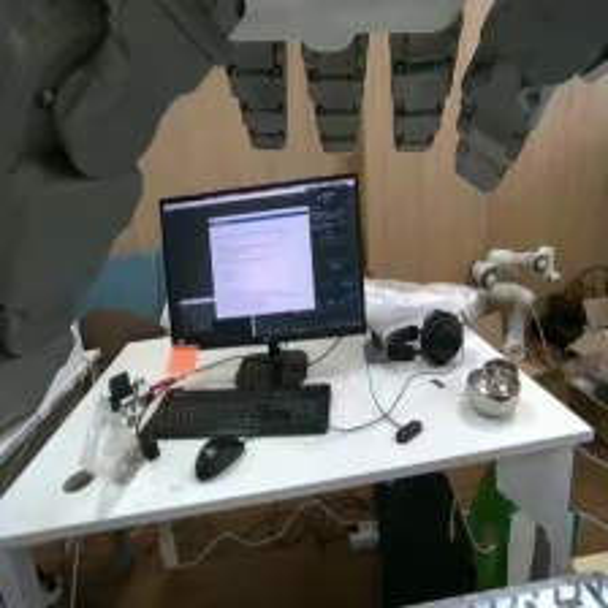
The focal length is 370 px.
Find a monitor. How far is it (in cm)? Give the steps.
Location: (275, 264)
Endpoints: (169, 290), (361, 276)
Apparent size = sqrt((361 - 169)^2 + (290 - 276)^2) = 193 px
Physical size: about 52.8 cm
Distance = focal length * physical size / apparent size = 370 * 52.8 / 193 = 101.2 cm
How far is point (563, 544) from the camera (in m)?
0.81
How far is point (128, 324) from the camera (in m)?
2.15
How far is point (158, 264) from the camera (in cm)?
240.0
